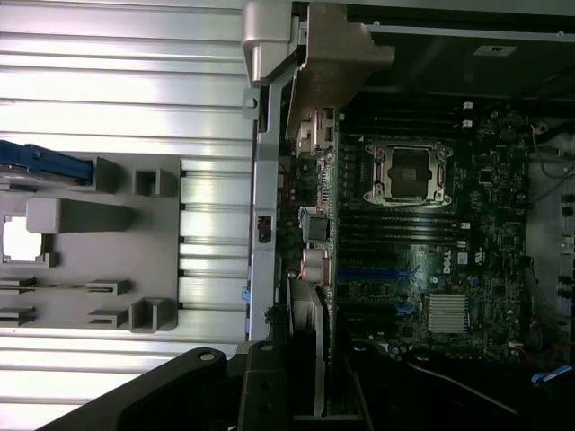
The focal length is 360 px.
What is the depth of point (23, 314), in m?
0.40
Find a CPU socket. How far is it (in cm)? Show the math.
Pixel: (410, 170)
Edge pixels: (373, 173), (445, 175)
Size in pixels = √((445 - 373)² + (175 - 173)²) = 72 px
Physical size ≈ 8.3 cm
Depth = focal length × physical size / size in pixels = 360 × 8.3 / 72 = 41.5 cm
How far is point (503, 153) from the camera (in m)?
0.41
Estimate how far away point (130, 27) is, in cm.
42.4
